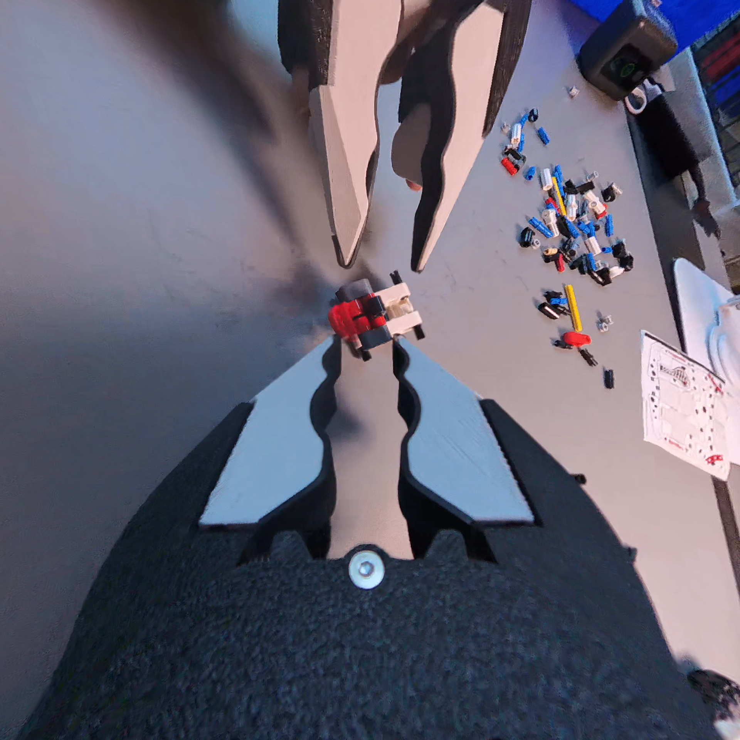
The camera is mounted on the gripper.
Input: Along the viewing direction, how far away is point (x=31, y=639) (centimetres)? Leave out the unit.
Output: 9.8
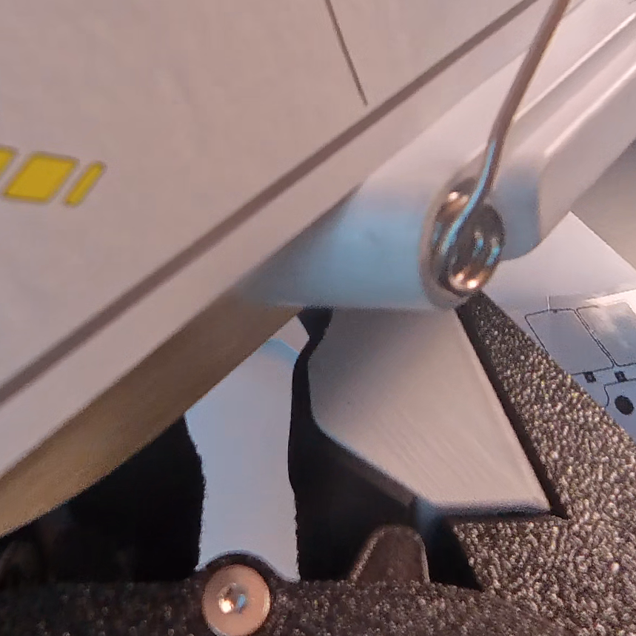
Input: Along the viewing direction, how far away is point (x=340, y=181) (centimetres)? Leave out the unit.
Output: 5.6
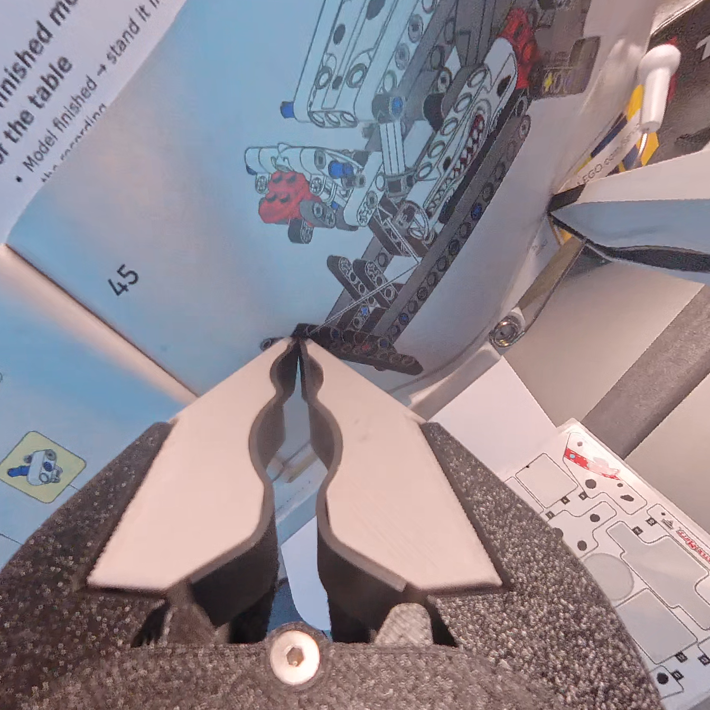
Input: Along the viewing direction, how far away is point (x=610, y=77) (centimetres)? Leave out the unit.
Output: 13.7
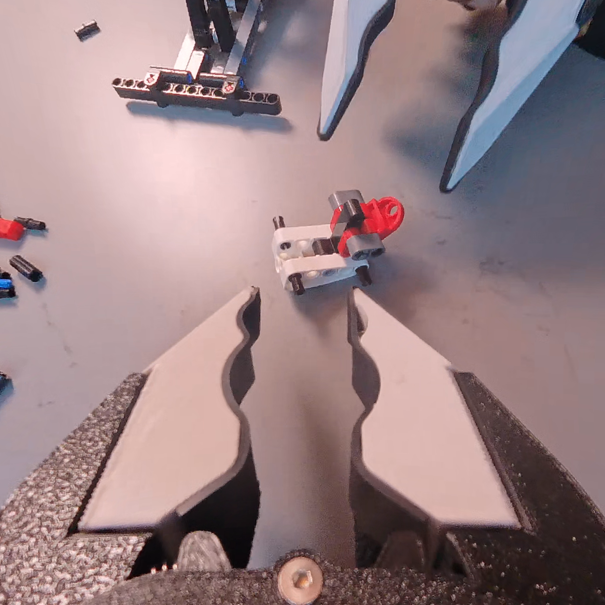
Input: Along the viewing direction, how far away is point (x=514, y=214) (centimetres)? Leave out the unit.
Output: 18.8
